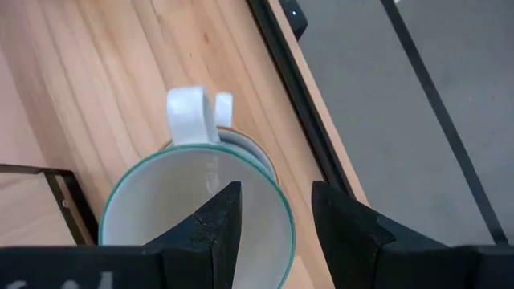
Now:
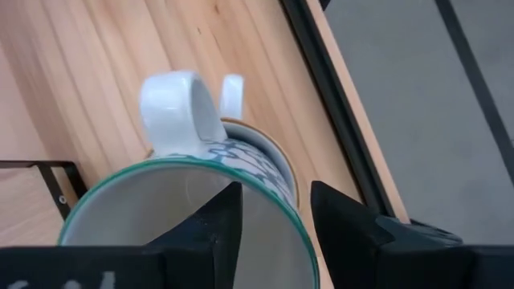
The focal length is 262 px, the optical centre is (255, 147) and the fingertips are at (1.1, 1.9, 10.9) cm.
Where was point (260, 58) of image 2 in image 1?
[245, 80]
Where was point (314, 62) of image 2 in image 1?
[290, 84]
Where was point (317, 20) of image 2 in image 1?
[292, 49]
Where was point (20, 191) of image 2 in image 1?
[27, 195]
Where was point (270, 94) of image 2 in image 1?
[253, 110]
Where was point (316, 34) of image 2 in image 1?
[291, 61]
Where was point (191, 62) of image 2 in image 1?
[184, 82]
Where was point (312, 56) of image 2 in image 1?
[289, 79]
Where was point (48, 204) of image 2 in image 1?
[53, 208]
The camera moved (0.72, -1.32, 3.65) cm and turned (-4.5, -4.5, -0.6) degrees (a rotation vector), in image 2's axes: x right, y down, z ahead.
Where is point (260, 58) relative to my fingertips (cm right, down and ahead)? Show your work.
Same point in image 1: (245, 80)
Lens distortion: small
With the camera's turn undone = (245, 80) rotated by (4.5, 4.5, 0.6) degrees = (266, 58)
Parallax in x = 266 − 260 = 6 px, too small to triangulate
Depth ≈ 27.9 cm
Right of the camera = (x − centre x) × depth / focal length = (260 − 255) × 27.9 / 262 = 0.5 cm
Down from the camera = (y − centre y) × depth / focal length = (58 − 147) × 27.9 / 262 = -9.5 cm
From the fingertips = (right, down, depth) − fingertips = (0.5, -9.5, 27.9) − (1.1, 1.9, 10.9) = (-0.6, -11.4, 17.0) cm
Would the fingertips close on that exact spot? no
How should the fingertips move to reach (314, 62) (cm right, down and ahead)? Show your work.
Same point in image 1: (290, 84)
Lens distortion: small
With the camera's turn undone = (290, 84) rotated by (4.5, 4.5, 0.6) degrees = (313, 61)
Parallax in x = 313 − 314 = -1 px, too small to triangulate
Depth ≈ 26.8 cm
Right of the camera = (x − centre x) × depth / focal length = (314 − 255) × 26.8 / 262 = 6.0 cm
Down from the camera = (y − centre y) × depth / focal length = (62 − 147) × 26.8 / 262 = -8.7 cm
From the fingertips = (right, down, depth) − fingertips = (6.0, -8.7, 26.8) − (1.1, 1.9, 10.9) = (4.9, -10.6, 15.9) cm
Would the fingertips close on that exact spot? no
